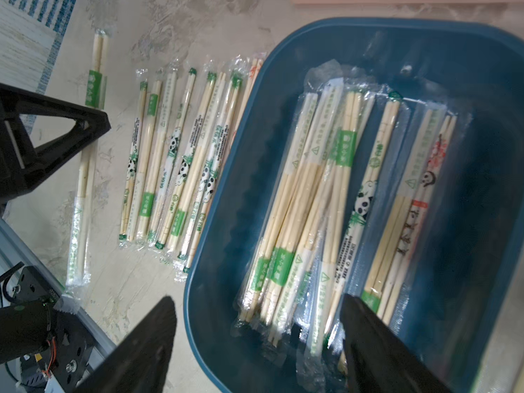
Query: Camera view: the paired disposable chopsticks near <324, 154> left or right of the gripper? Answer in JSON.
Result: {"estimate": "right"}
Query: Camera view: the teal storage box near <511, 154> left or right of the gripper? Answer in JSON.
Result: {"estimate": "right"}
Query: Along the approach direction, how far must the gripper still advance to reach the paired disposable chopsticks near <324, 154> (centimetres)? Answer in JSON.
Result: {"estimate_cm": 12.9}
